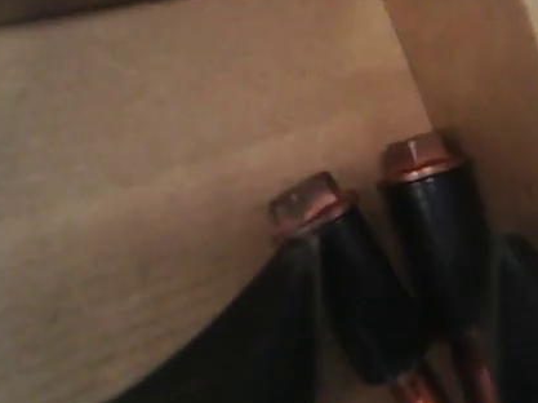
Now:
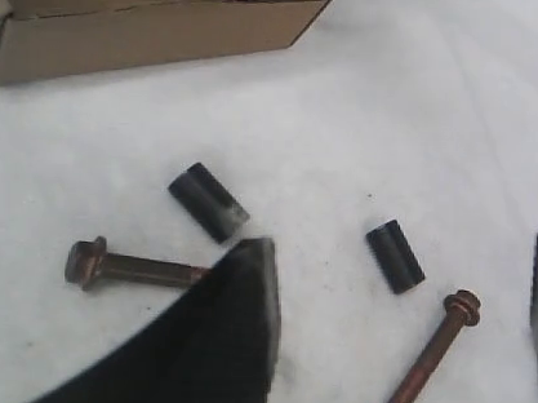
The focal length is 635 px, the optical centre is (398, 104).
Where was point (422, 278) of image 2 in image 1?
out of view
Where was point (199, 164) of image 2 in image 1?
out of view
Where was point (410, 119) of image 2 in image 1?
out of view
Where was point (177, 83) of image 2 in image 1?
out of view
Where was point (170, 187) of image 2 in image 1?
out of view
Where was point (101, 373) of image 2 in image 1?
on the gripper
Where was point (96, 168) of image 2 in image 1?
out of view
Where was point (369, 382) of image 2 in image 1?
out of view
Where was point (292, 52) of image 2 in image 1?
out of view
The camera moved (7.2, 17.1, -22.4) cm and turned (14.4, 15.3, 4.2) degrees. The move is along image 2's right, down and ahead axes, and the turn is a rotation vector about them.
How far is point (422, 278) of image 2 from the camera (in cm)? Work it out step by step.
Match in image 1: out of view, so can't triangulate
Depth ≈ 31.7 cm
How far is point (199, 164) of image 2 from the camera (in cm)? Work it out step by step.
Match in image 1: out of view, so can't triangulate
Depth ≈ 27.7 cm
